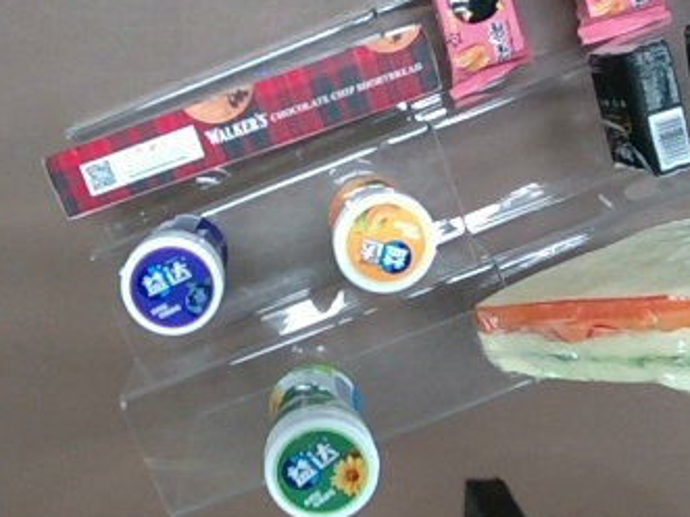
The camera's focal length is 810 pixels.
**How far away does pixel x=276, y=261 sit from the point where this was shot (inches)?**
23.4 in

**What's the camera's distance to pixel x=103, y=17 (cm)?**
55.7 cm

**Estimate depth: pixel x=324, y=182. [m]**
0.579 m

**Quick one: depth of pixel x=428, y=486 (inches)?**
25.6 in

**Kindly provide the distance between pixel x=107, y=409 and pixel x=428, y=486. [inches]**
10.2 in

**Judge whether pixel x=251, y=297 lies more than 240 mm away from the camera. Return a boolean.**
true

